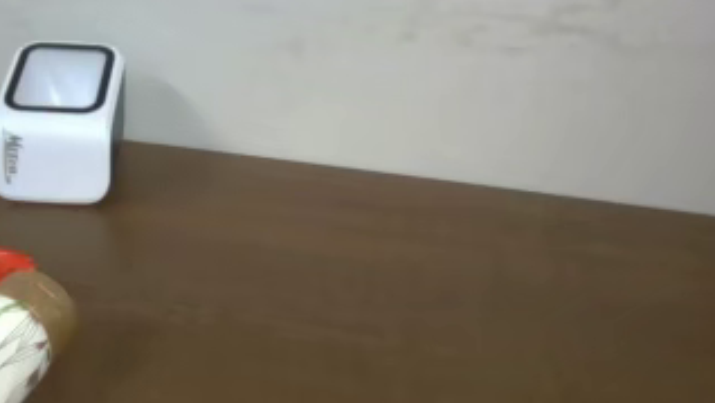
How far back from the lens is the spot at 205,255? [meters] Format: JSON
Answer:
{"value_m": 0.479}
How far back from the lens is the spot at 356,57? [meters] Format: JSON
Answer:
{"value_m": 0.601}
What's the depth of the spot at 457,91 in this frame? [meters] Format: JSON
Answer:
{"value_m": 0.610}
